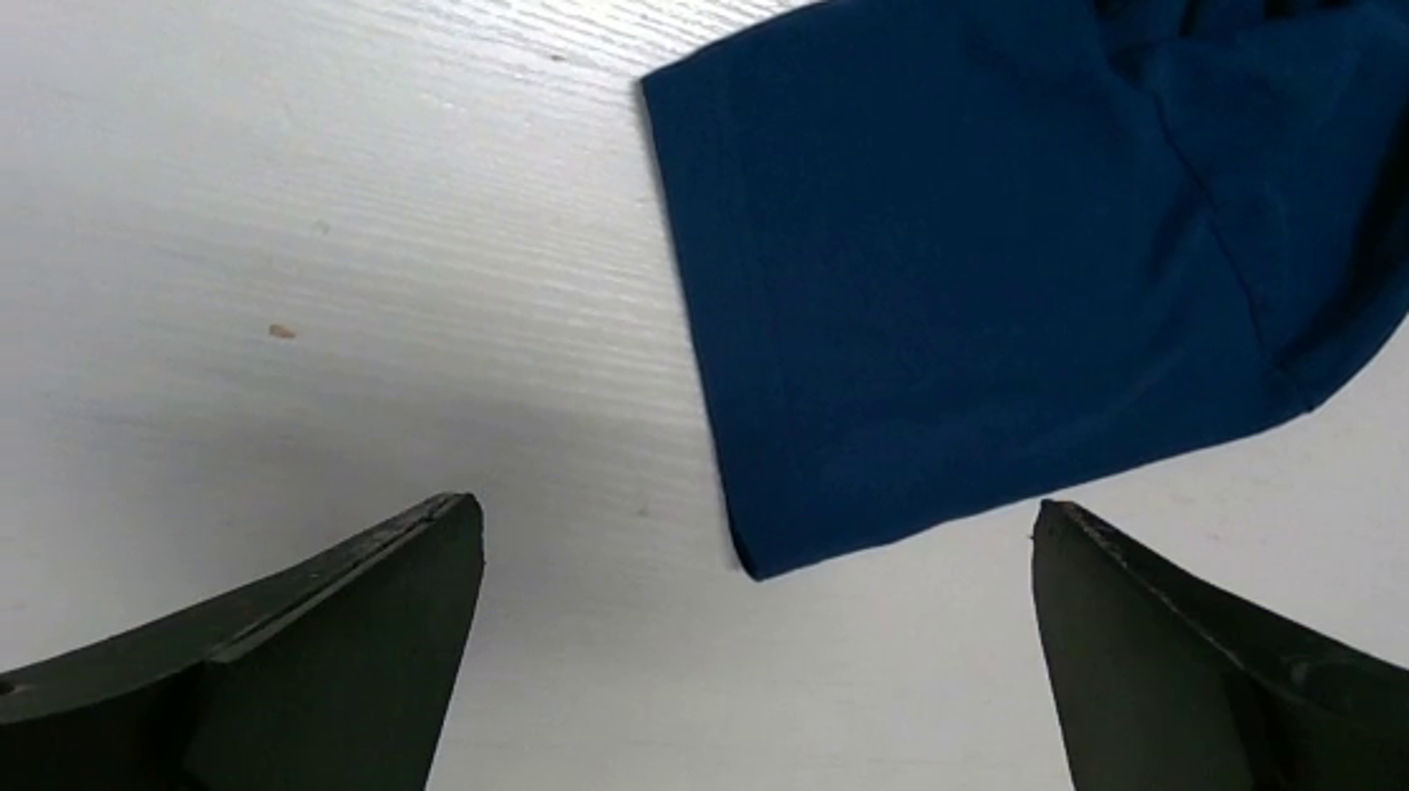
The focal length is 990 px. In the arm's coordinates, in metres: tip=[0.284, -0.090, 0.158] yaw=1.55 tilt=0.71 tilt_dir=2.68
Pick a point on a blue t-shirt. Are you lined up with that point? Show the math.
Blue t-shirt: at (1062, 207)
Spot straight below the gripper: (599, 344)
Gap right in the picture ≈ 0.144 m
Gap up in the picture ≈ 0.036 m
Picture right, in the arm's axes = (cos(yaw), sin(yaw)) = (cos(1.55), sin(1.55)) = (0.021, 1.000)
Picture up, in the arm's axes = (-sin(yaw), cos(yaw)) = (-1.000, 0.021)
Move = gap right * picture right + gap up * picture up = 0.144 * (0.021, 1.000) + 0.036 * (-1.000, 0.021) = (-0.033, 0.145) m
New position = tip + move = (0.284, -0.090) + (-0.033, 0.145) = (0.251, 0.055) m
Length of the move = sqrt((-0.033)^2 + 0.145^2) = 0.149 m
Lined up (within 0.02 m)? 0.149 >= 0.02, so no
